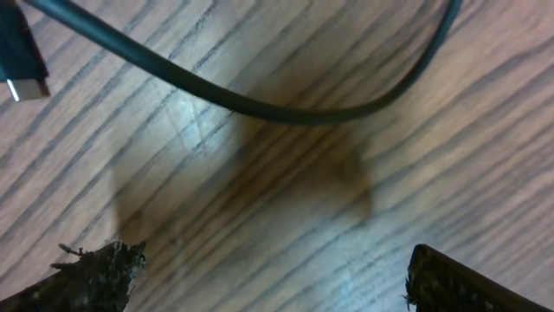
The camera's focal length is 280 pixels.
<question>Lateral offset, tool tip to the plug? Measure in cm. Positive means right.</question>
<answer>-8.6</answer>
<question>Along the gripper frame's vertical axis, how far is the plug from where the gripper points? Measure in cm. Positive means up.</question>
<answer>+5.7</answer>
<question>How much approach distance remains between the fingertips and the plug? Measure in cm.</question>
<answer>2.6</answer>
